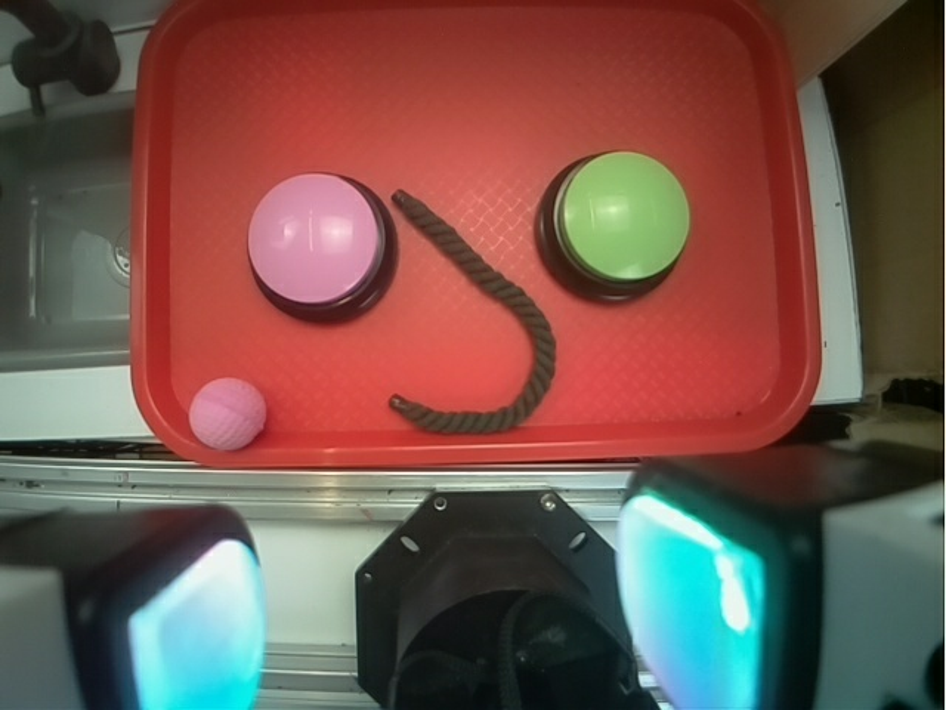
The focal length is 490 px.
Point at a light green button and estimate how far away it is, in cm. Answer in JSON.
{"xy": [621, 216], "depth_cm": 26.4}
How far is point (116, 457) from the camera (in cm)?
29.2
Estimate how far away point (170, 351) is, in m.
0.29
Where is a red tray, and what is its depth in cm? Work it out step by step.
Pixel: (475, 90)
Edge pixels: (133, 233), (812, 233)
Size in pixels = 812 - 133 = 679 px
Physical size: about 42.0 cm
Depth = focal length * physical size / size in pixels = 490 * 42.0 / 679 = 30.3 cm
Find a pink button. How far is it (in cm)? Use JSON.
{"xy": [314, 238], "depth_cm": 26.2}
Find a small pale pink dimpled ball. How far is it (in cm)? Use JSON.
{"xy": [228, 413], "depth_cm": 26.7}
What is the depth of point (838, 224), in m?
0.32
